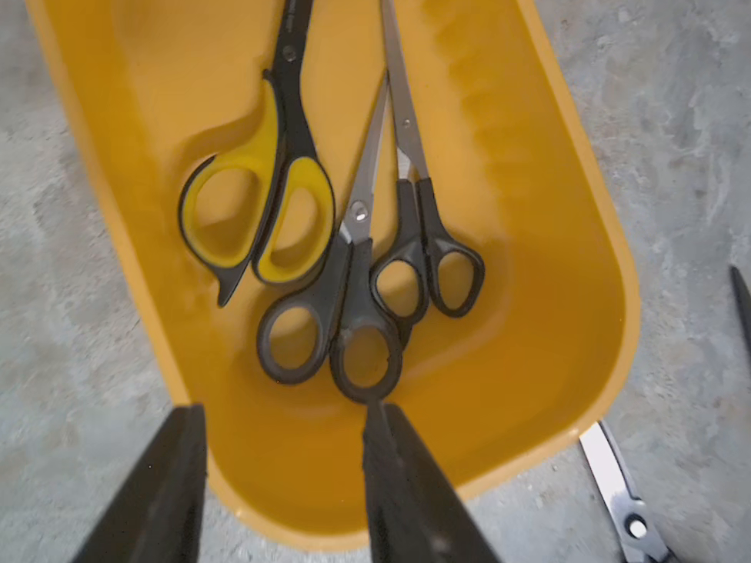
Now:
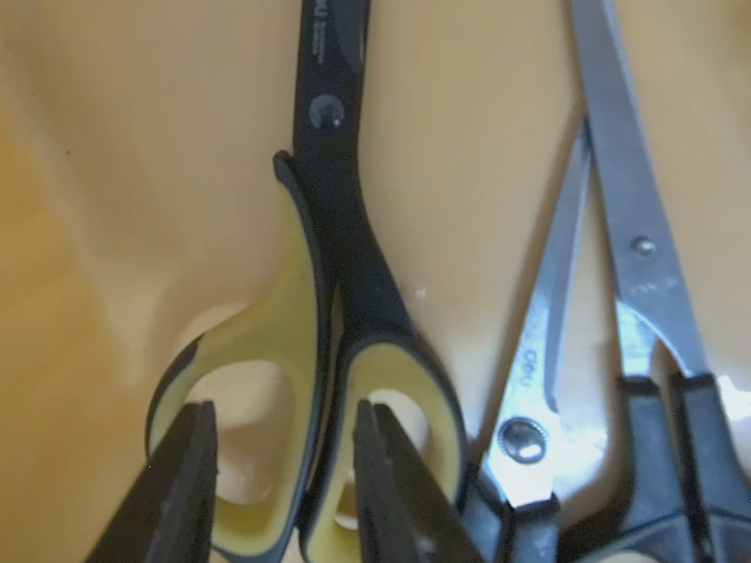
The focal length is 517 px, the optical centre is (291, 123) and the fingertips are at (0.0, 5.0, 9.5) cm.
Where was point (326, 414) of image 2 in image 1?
[275, 192]
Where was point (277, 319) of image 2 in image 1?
[257, 146]
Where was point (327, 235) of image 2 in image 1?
[284, 111]
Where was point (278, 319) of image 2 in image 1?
[257, 146]
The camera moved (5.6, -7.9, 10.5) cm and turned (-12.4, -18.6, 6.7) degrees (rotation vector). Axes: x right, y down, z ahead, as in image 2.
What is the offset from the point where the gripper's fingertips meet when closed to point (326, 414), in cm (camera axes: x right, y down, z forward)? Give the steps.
In image 1: (275, 192)
Lens distortion: small
Without the rotation = (275, 192) rotated by (12.4, 18.6, -6.7) degrees = (449, 71)
Disparity in y = 71 − 414 = -343 px
Pixels from centre = 71 − 123 = -52 px
Depth = (focal length × move down − pixels from centre × move ahead) / disparity = (517 × (-7.9) − (-52) × 10.5) / (-343) = (-4084.3 − (-546)) / (-343) = -3538.3 / (-343) = 10.3 cm
Right of the camera ≈ 0.7 cm
Down from the camera ≈ 5.4 cm
From the fingertips = (right, down, depth) − fingertips = (0.7, 5.4, 10.3) − (0.0, 5.0, 9.5) = (0.7, 0.4, 0.8) cm
Between the fingers? maybe
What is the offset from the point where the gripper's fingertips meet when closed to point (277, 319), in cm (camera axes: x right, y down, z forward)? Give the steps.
In image 1: (257, 146)
Lens distortion: small
Without the rotation = (257, 146) rotated by (12.4, 18.6, -6.7) degrees = (425, 25)
Disparity in y = 25 − 319 = -294 px
Pixels from centre = 25 − 123 = -98 px
Depth = (focal length × move down − pixels from centre × move ahead) / disparity = (517 × (-7.9) − (-98) × 10.5) / (-294) = (-4084.3 − (-1029)) / (-294) = -3055.3 / (-294) = 10.4 cm
Right of the camera ≈ -0.3 cm
Down from the camera ≈ 3.7 cm
From the fingertips = (right, down, depth) − fingertips = (-0.3, 3.7, 10.4) − (0.0, 5.0, 9.5) = (-0.3, -1.3, 0.9) cm
Between the fingers? maybe
